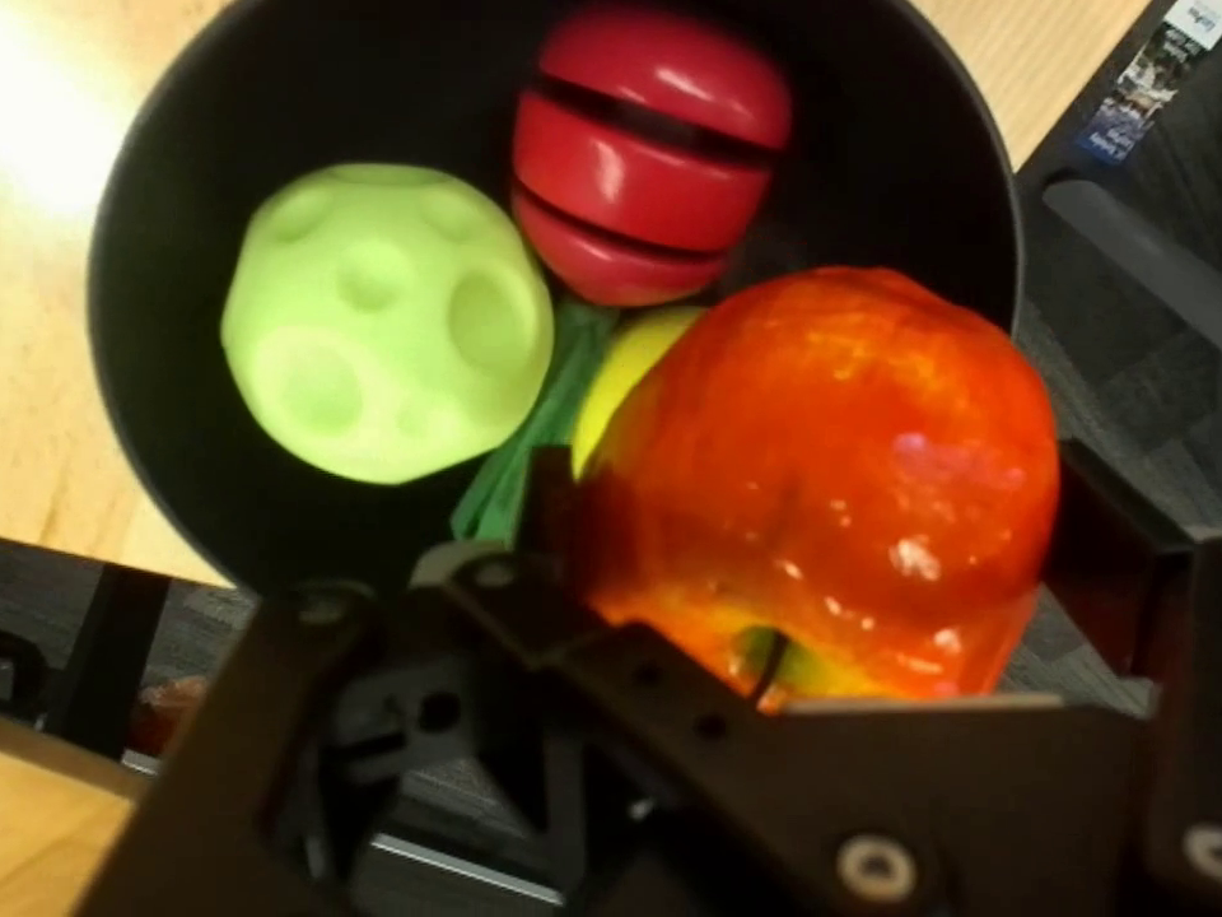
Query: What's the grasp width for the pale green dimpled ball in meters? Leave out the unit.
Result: 0.068
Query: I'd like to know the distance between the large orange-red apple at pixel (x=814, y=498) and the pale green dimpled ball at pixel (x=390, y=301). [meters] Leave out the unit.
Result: 0.109
